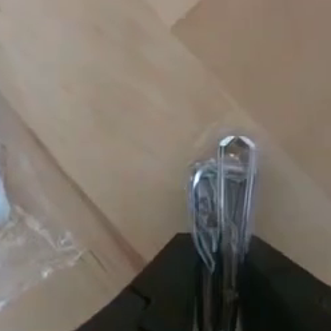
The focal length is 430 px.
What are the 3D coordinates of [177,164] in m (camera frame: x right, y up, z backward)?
(0.003, 0.000, -0.114)

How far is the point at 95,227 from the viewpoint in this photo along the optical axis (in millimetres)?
116

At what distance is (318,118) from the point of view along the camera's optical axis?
0.359 feet

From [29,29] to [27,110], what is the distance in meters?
0.022

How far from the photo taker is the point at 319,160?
109 mm

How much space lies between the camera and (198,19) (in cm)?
11.6

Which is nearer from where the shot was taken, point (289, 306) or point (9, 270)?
point (289, 306)

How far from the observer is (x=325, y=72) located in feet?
0.360

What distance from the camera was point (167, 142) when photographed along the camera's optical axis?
0.377 ft

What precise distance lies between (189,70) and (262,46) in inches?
0.78

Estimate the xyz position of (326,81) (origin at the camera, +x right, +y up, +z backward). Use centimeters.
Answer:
(4.1, 2.1, -11.0)

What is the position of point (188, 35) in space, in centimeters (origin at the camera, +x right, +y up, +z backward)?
(0.6, 3.4, -11.6)

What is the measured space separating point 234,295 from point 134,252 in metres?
0.029

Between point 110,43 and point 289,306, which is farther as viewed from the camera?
point 110,43

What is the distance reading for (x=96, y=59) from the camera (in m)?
0.119

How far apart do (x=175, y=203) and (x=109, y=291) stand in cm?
2.9

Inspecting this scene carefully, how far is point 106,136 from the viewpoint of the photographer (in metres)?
0.118

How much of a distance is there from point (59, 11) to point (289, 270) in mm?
91

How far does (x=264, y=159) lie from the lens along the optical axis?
0.111 meters

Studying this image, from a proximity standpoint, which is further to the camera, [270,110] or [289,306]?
[270,110]
